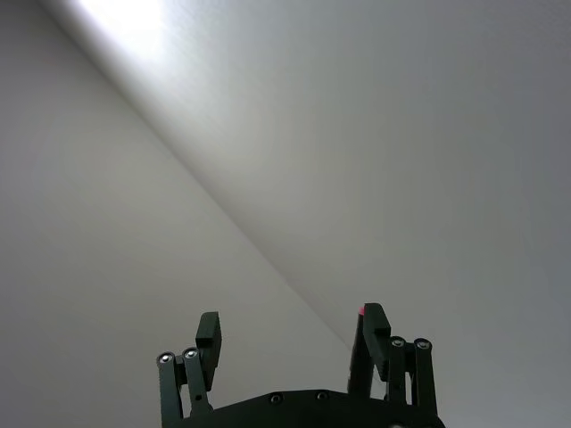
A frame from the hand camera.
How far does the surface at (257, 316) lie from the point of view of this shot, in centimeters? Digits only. 95.4
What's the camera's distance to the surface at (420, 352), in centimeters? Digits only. 14.4
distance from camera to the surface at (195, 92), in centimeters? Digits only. 60.9
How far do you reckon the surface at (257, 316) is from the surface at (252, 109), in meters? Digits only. 0.623
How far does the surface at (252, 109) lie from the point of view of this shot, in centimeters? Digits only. 49.9
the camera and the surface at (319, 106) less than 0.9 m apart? Yep
